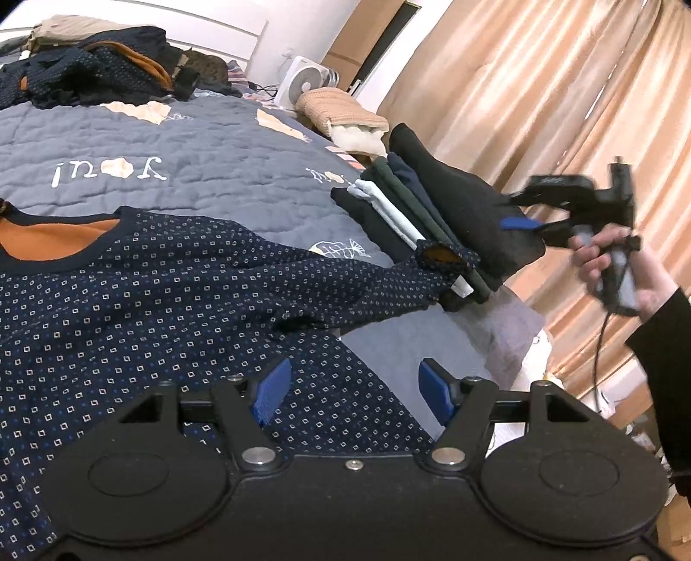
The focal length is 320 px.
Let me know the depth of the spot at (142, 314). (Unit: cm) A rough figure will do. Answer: Around 23 cm.
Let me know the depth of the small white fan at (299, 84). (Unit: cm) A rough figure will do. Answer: Around 158 cm.
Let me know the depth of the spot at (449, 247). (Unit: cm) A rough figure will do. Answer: Around 48 cm.
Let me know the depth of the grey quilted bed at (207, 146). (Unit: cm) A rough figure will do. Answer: Around 58 cm.
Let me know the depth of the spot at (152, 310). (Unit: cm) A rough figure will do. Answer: Around 24 cm.
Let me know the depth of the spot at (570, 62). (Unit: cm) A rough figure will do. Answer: Around 97 cm.
